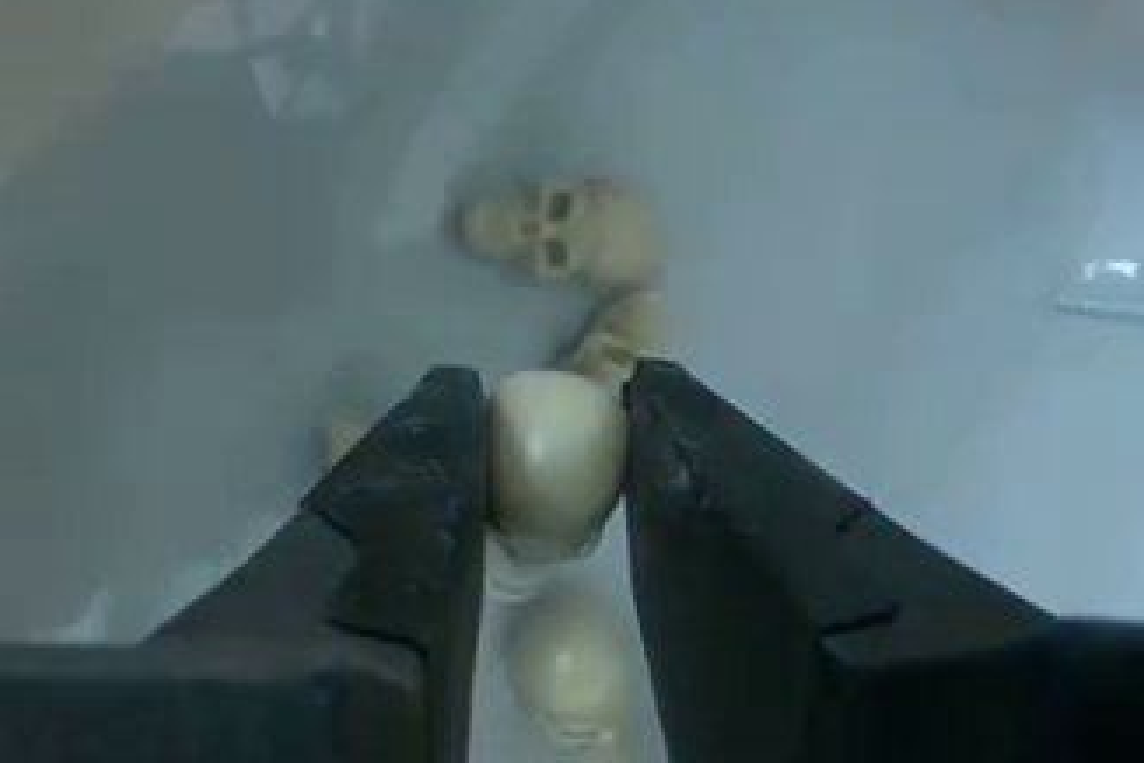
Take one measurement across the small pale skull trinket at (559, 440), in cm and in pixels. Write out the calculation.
Actual size ≈ 1.6 cm
Endpoints: (559, 372), (559, 561)
Apparent size = 561 − 372 = 189 px
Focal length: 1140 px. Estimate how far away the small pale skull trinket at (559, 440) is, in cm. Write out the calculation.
Depth = focal length × actual size ÷ apparent size = 1140 × 1.6 ÷ 189 = 9.7 cm
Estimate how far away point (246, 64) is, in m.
0.147
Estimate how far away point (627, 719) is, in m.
0.161
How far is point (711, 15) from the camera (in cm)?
16.2
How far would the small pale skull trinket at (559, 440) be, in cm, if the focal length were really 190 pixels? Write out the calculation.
Depth = focal length × actual size ÷ apparent size = 190 × 1.6 ÷ 189 = 1.6 cm
